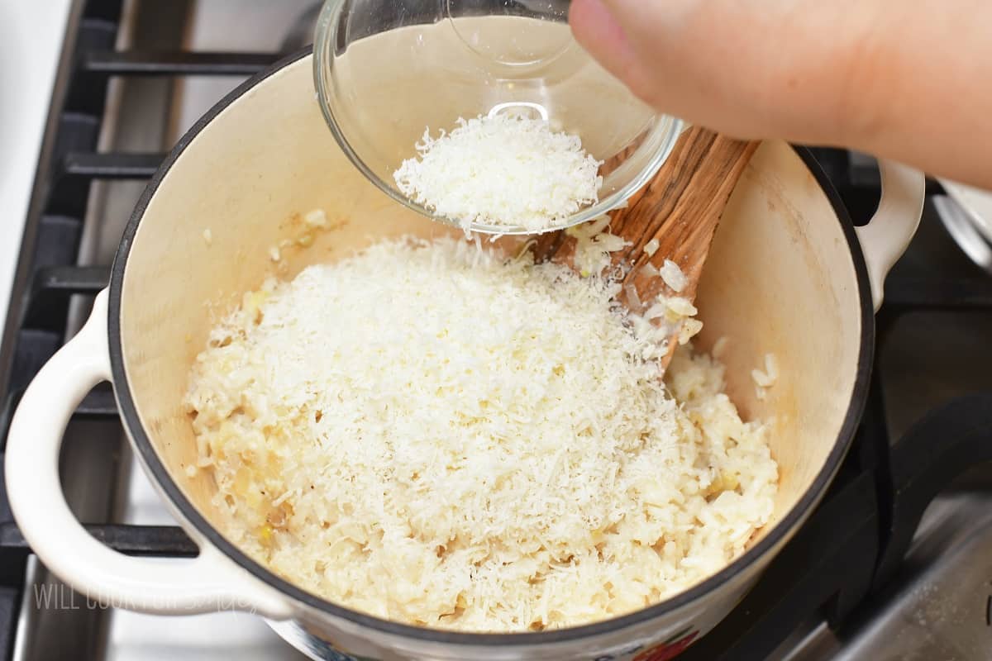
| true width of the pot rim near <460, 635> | 7.8 in. |
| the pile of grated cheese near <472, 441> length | 7.7 in. |
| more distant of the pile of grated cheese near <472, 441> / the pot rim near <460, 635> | The pile of grated cheese. |
